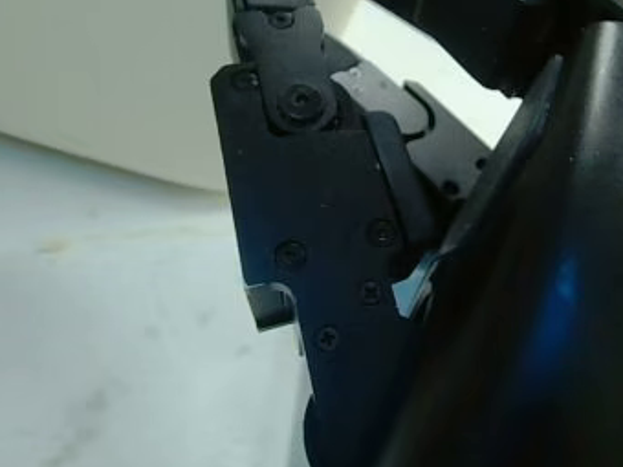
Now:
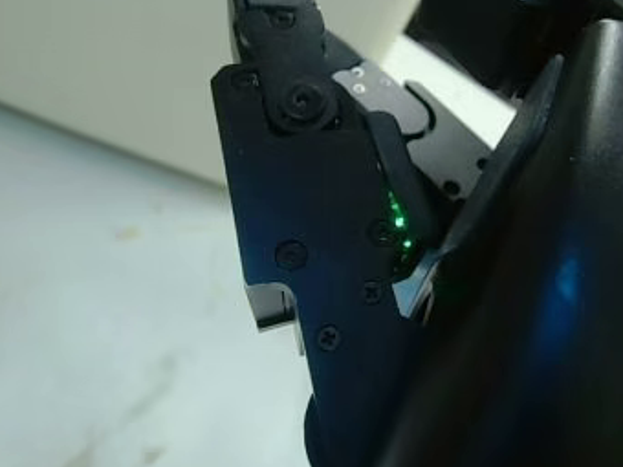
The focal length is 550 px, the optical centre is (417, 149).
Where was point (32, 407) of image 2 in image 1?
out of view
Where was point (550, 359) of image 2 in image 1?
on the gripper
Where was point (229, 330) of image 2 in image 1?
[192, 387]
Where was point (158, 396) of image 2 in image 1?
out of view
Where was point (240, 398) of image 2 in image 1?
out of view
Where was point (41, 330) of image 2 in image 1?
out of view
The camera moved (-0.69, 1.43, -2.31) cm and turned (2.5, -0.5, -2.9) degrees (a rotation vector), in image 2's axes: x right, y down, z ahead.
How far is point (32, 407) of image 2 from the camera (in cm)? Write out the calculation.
Match in image 1: out of view, so can't triangulate
Depth by eye ≈ 14.1 cm
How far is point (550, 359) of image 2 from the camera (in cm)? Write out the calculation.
Match in image 1: it moves with the camera, so can't triangulate
Depth by eye ≈ 4.8 cm
